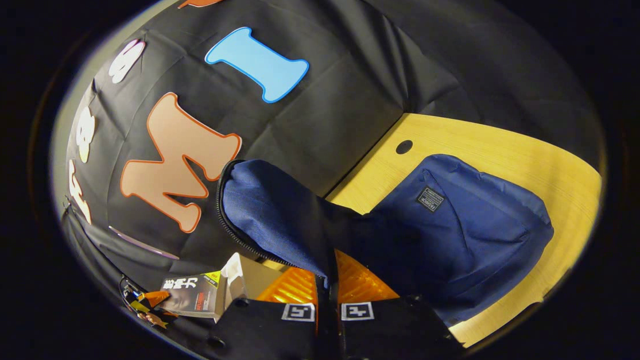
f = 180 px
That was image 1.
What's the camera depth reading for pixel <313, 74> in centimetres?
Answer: 31.0
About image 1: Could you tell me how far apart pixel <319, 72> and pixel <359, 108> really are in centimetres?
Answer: 14.4
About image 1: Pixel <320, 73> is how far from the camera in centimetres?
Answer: 31.2
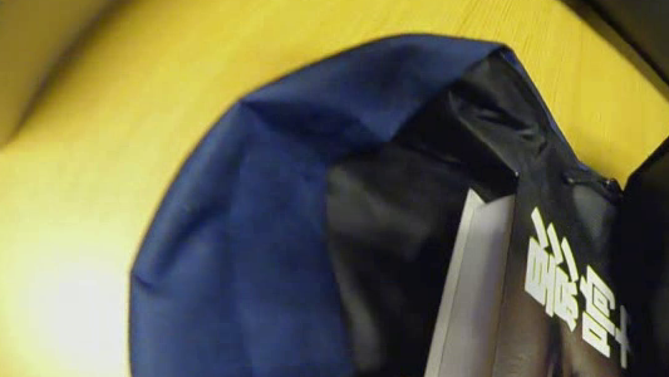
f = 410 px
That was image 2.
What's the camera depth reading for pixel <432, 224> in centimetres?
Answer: 20.4
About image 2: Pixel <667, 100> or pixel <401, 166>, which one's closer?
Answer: pixel <401, 166>
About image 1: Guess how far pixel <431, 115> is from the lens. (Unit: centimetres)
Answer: 36.1
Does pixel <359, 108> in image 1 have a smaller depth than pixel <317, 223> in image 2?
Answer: nope
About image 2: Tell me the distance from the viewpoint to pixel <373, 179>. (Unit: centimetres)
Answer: 20.5
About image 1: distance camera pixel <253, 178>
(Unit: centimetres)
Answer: 11.5
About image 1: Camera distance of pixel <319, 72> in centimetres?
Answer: 31.1
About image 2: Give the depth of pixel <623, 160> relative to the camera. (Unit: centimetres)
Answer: 34.0
